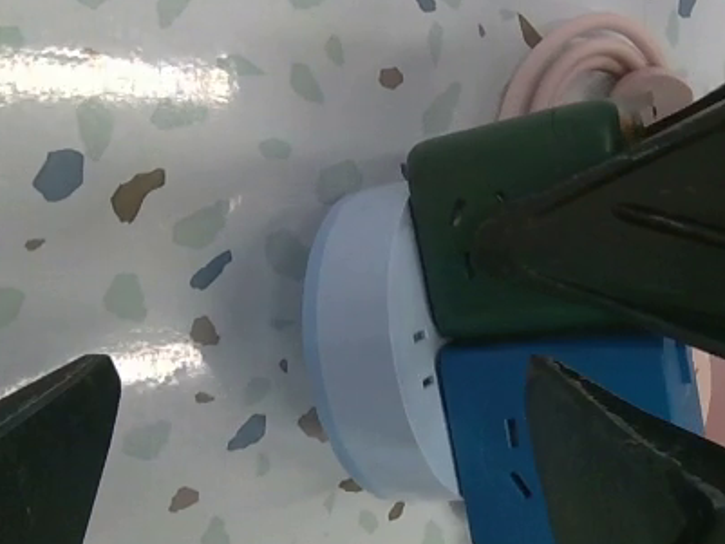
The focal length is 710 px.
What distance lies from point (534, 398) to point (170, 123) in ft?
0.44

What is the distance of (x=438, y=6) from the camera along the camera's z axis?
0.26 meters

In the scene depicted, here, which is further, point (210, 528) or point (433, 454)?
point (210, 528)

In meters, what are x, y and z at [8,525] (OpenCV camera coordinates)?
(-0.051, 0.036, 0.101)

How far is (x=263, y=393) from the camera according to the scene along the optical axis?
240 mm

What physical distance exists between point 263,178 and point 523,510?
12.7 centimetres

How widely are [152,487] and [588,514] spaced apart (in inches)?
6.15

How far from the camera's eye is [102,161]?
0.20m

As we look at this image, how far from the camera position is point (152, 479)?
8.81 inches

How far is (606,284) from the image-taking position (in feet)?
0.54

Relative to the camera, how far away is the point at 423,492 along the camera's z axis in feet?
0.66

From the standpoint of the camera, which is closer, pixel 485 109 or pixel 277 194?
pixel 277 194

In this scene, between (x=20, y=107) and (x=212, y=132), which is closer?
(x=20, y=107)

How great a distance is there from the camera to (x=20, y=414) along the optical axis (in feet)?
0.35

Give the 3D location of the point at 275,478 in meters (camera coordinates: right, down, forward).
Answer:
(-0.030, 0.072, 0.248)

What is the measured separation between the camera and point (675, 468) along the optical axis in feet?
0.28

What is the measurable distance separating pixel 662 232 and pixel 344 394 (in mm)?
92

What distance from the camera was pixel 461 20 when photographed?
26.3 cm

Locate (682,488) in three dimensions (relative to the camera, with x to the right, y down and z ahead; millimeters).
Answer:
(36, 25, 80)

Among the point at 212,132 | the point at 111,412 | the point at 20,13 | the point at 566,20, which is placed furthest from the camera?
the point at 566,20

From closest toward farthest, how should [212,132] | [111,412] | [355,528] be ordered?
[111,412] → [212,132] → [355,528]

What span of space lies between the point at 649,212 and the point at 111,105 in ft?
0.48

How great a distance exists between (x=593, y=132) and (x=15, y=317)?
0.16m
